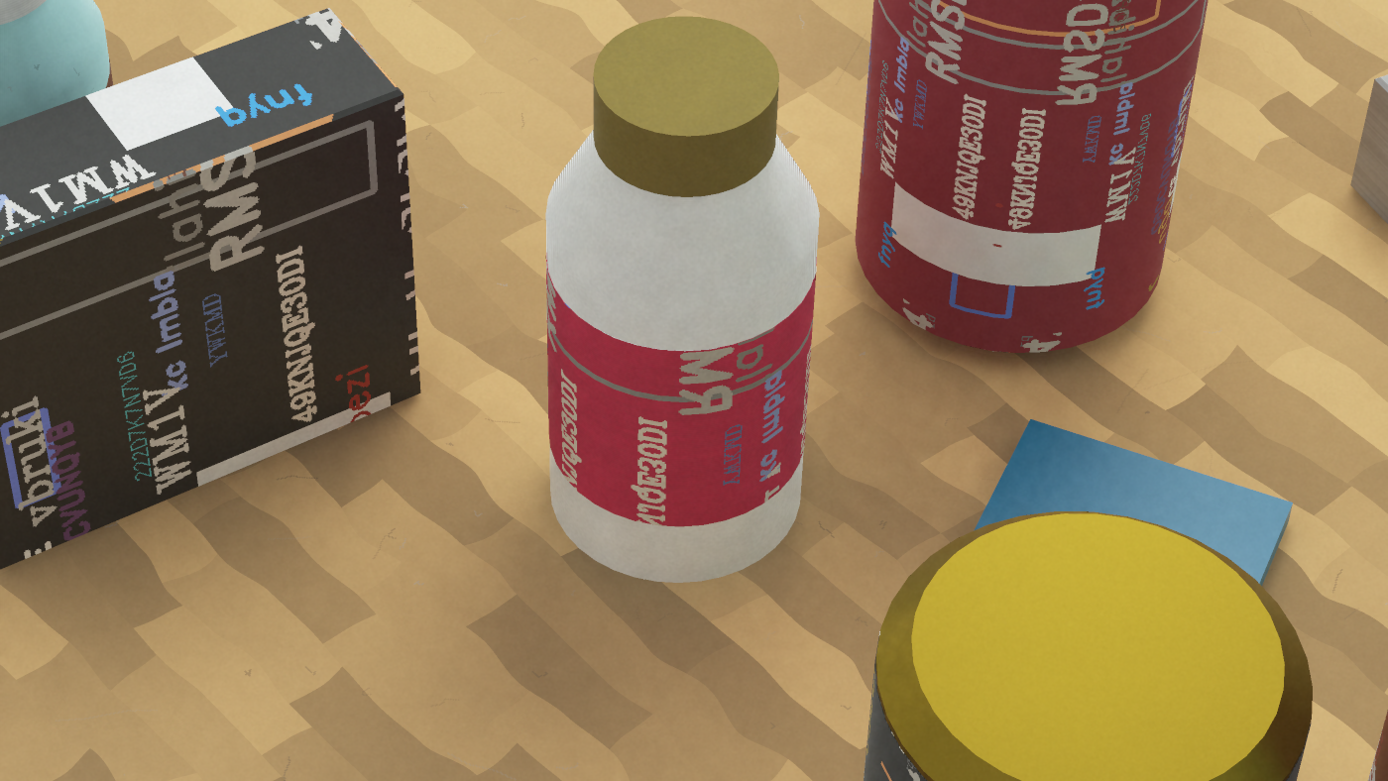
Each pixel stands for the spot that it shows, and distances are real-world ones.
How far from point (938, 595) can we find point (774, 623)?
0.17 metres

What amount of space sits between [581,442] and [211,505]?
74mm

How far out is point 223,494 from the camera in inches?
22.93

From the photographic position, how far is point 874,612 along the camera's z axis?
0.57 meters

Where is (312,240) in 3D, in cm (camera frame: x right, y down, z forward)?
(-6.7, -2.6, 55.8)

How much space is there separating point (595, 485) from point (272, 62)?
0.302ft

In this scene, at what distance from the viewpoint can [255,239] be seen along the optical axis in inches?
21.67

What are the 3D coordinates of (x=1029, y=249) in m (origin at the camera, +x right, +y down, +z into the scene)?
(0.061, -0.026, 0.585)

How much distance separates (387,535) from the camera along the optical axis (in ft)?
1.89

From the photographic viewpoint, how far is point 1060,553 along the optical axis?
397 millimetres

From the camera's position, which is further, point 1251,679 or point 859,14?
point 859,14

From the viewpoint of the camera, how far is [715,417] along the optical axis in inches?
21.28

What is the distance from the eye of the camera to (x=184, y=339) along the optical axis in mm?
556

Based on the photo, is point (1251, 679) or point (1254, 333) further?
point (1254, 333)

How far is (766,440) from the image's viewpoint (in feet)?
1.81

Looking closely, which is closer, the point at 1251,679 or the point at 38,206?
the point at 1251,679

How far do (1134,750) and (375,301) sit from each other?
237 mm
